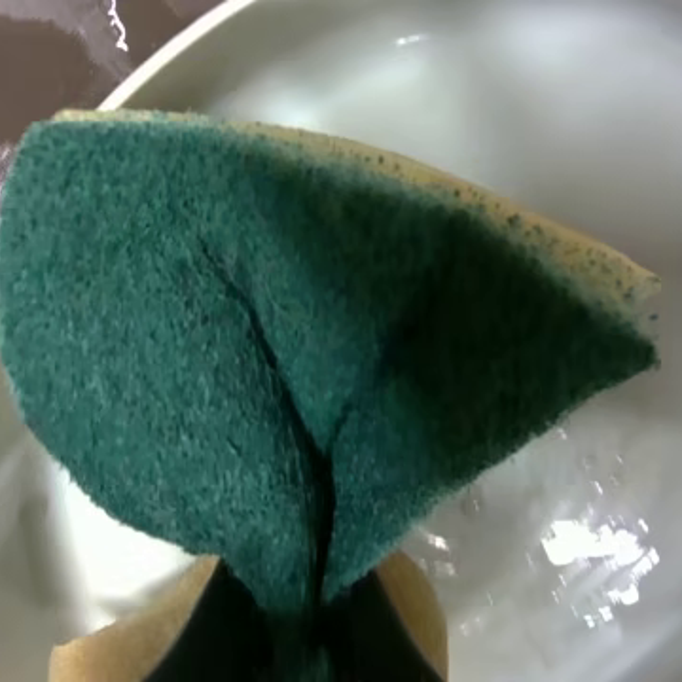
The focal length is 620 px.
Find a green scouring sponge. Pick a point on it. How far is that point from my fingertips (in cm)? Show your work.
Where the fingertips would meet: pixel (292, 559), depth ~ 9.5 cm
Green scouring sponge: pixel (300, 324), depth ~ 6.8 cm
Forward = object depth - fingertip depth = 6.8 - 9.5 = -2.7 cm
Right of the fingertips ~ 0.1 cm
Down from the fingertips ~ -3.6 cm
Distance = sqrt(forward**2 + right**2 + down**2) = sqrt((-2.7)**2 + 0.1**2 + (-3.6)**2) = 4.5 cm
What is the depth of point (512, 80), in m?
0.10
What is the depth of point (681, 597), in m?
0.14
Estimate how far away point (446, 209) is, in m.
0.06
